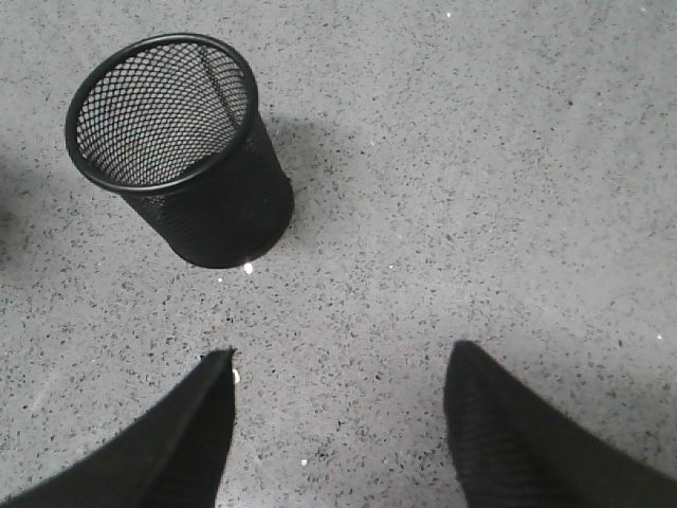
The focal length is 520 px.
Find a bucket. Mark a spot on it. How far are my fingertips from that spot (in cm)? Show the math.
Where the fingertips would meet: pixel (345, 383), depth ≈ 11.7 cm
Bucket: pixel (180, 159), depth ≈ 32.2 cm
Forward = object depth - fingertip depth = 32.2 - 11.7 = 20.5 cm
Right of the fingertips ≈ -10.1 cm
Down from the fingertips ≈ -8.4 cm
Distance = √(forward² + right² + down²) = √(20.5² + (-10.1)² + (-8.4)²) = 24.3 cm
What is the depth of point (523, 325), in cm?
27.2
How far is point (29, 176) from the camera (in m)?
0.351
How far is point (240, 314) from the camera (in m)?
0.293
